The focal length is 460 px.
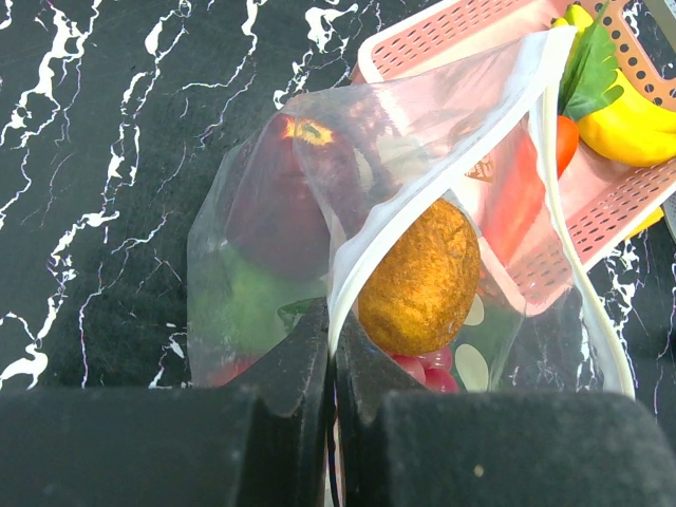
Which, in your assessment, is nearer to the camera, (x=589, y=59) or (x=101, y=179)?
(x=101, y=179)

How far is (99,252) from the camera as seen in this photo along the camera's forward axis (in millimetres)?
300

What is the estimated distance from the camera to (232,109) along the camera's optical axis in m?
0.341

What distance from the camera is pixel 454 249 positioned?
0.171m

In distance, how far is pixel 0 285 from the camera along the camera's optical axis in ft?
0.920

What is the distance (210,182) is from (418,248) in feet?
0.677

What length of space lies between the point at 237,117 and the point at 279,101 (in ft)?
0.117

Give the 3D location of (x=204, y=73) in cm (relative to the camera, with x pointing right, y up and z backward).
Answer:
(-9.9, 13.4, -33.9)

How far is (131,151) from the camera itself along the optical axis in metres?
0.315

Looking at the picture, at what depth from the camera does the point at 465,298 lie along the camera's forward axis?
6.92 inches

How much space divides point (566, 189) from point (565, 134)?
61mm

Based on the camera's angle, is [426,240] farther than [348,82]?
No

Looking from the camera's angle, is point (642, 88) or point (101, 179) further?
point (642, 88)

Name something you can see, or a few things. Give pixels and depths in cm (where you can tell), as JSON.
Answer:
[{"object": "zipper", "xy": [449, 158]}, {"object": "brown-orange fruit", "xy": [421, 277], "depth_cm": 16.7}]

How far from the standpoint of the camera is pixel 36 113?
30.1 cm

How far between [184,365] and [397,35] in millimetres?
260

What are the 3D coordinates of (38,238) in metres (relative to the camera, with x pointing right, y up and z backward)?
(-0.192, 0.010, -0.291)

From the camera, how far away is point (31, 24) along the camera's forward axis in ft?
1.011
